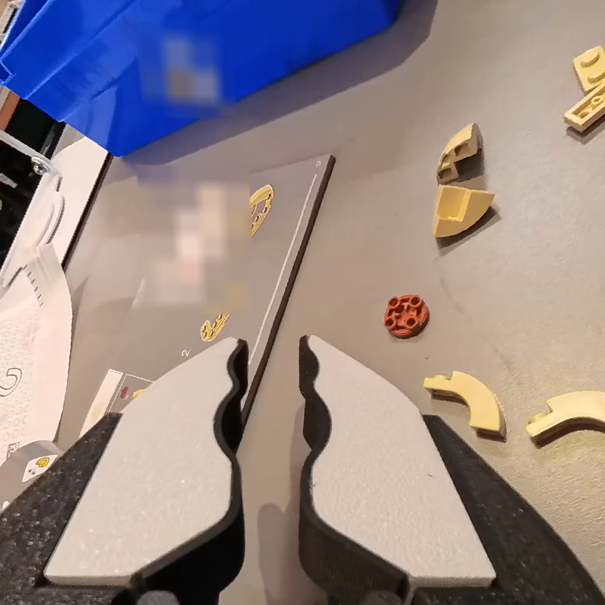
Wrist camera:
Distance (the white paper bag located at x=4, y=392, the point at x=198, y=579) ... 34 cm
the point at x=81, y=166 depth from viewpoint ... 45 cm
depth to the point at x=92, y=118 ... 36 cm
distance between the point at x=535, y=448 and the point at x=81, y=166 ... 48 cm
